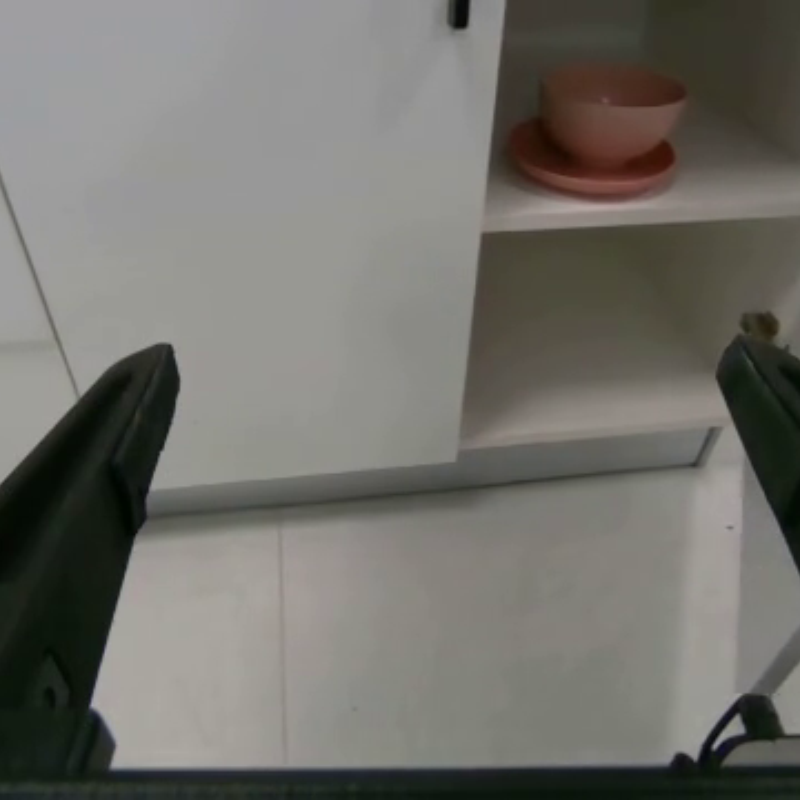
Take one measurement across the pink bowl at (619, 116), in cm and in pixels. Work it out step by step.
Actual size ≈ 13.1 cm
Edge pixels: (541, 116), (678, 116)
Size in pixels = 678 - 541 = 137 px
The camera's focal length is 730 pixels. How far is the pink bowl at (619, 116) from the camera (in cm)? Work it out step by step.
Distance = focal length * actual size / size in pixels = 730 * 13.1 / 137 = 69.8 cm
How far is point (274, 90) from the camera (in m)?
0.56
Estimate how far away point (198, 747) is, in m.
0.71
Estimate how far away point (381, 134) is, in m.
0.59
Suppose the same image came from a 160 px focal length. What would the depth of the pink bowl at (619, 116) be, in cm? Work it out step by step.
Distance = focal length * actual size / size in pixels = 160 * 13.1 / 137 = 15.3 cm
